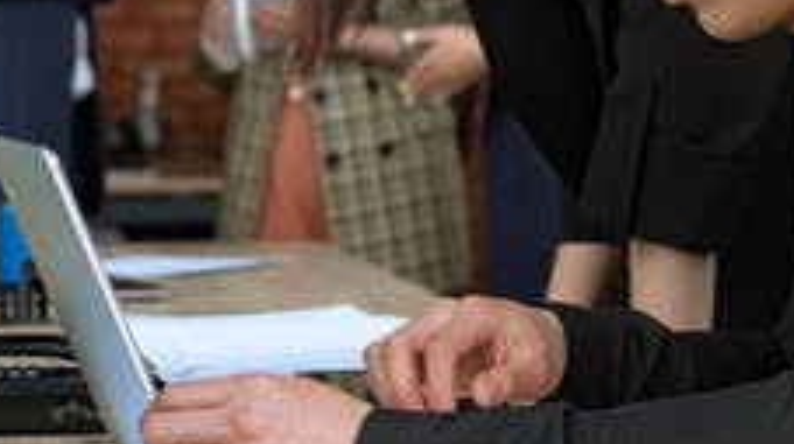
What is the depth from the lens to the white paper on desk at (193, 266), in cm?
346.7
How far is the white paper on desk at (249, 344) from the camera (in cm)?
243.8
